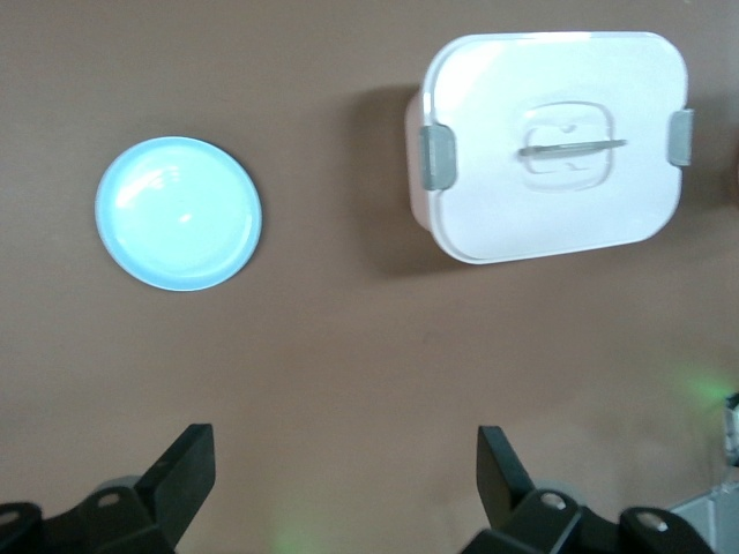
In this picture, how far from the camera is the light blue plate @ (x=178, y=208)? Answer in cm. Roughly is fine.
54

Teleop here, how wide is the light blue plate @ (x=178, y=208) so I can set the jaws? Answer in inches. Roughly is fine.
7

